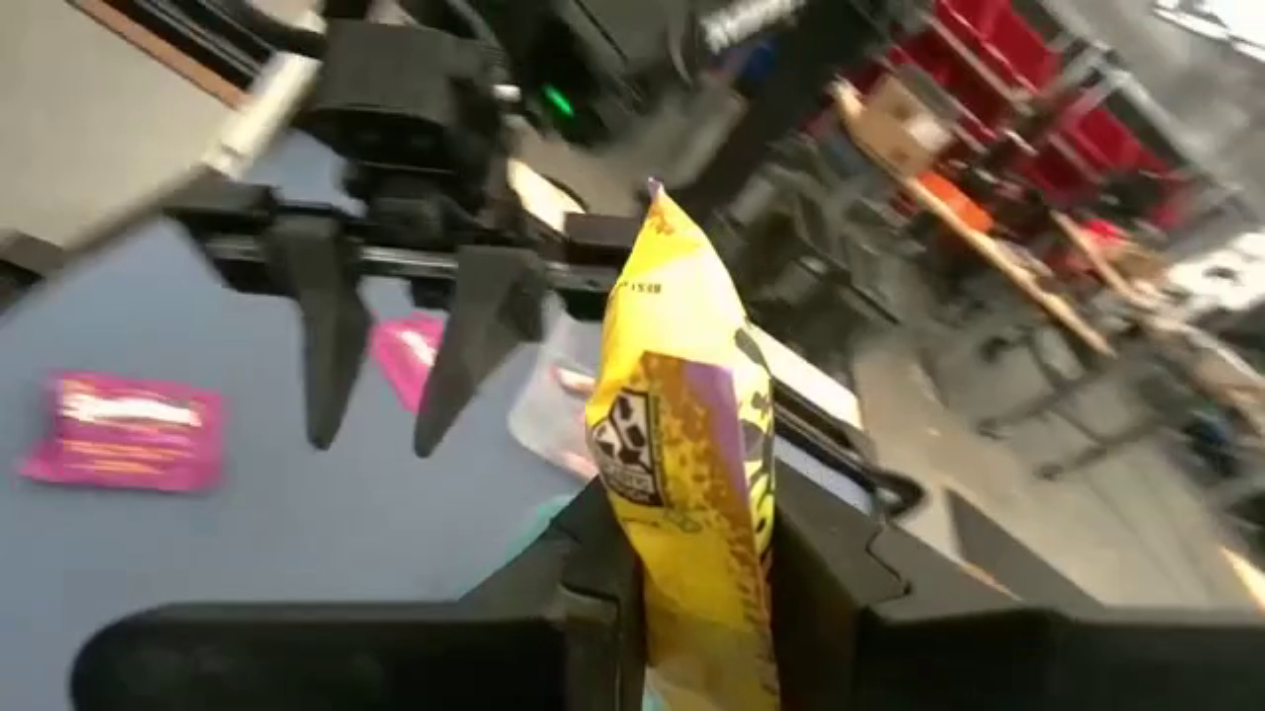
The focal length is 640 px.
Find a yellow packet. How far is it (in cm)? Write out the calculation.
Location: (678, 411)
Opposite edges: (594, 453), (772, 448)
Size in pixels = √((772 - 594)² + (453 - 448)²) = 178 px
Real size ≈ 2.1 cm
Distance from the camera = focal length × real size / size in pixels = 640 × 2.1 / 178 = 7.6 cm
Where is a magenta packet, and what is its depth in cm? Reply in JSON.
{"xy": [139, 427], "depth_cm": 35.4}
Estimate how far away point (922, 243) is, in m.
4.35
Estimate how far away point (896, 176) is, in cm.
265.2
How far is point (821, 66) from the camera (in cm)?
47.6
